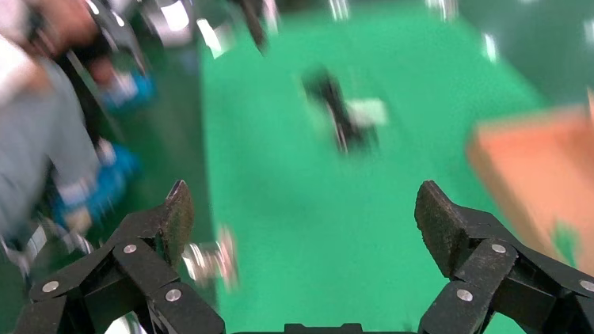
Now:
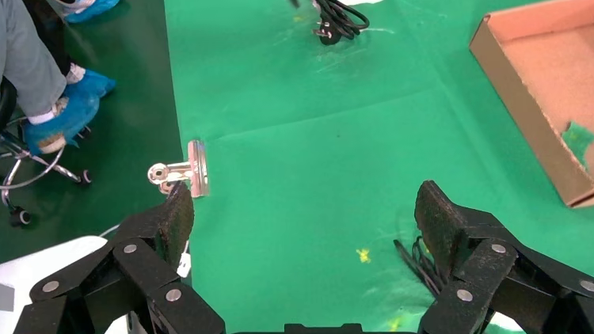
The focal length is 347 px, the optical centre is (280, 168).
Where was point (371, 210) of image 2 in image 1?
[381, 293]
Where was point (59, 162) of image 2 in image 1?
[77, 236]
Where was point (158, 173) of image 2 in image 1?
[192, 251]
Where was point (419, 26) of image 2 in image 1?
[418, 131]
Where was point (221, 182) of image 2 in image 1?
[247, 259]
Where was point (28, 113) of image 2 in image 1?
[59, 189]
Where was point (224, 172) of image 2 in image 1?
[250, 252]
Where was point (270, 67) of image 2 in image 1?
[291, 161]
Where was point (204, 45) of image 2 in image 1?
[236, 141]
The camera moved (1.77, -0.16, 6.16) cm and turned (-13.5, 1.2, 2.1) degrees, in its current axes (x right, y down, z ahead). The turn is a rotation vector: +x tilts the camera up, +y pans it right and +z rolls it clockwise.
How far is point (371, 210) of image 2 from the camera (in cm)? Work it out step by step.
In image 1: (381, 293)
Lens distortion: small
With the camera's turn undone = (381, 293) rotated by (13.5, -1.2, -2.1) degrees = (371, 203)
Disparity in y = 203 - 210 = -7 px, too small to triangulate
Depth ≈ 36.8 cm
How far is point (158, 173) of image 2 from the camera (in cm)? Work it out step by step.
In image 1: (192, 251)
Lens distortion: small
With the camera's turn undone = (192, 251) rotated by (13.5, -1.2, -2.1) degrees = (188, 171)
Disparity in x = 188 - 158 = 30 px
Pixels from centre = 188 - 280 = -92 px
Depth = (focal length * move right - pixels from centre * move ahead) / disparity = (347 * 1.77 - (-92) * 6.16) / 30 = (614.19 - (-566.72)) / 30 = 1180.91 / 30 = 39.4 cm
